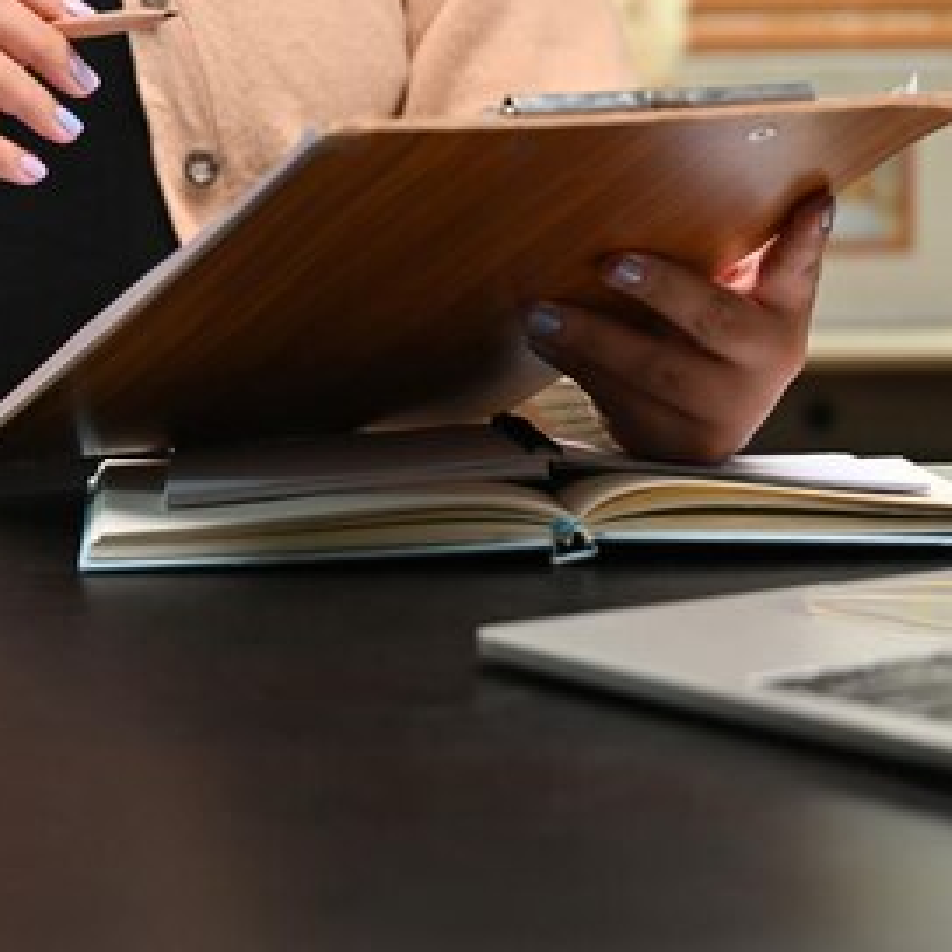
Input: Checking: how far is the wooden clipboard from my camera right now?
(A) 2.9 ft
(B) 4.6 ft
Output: (B) 4.6 ft
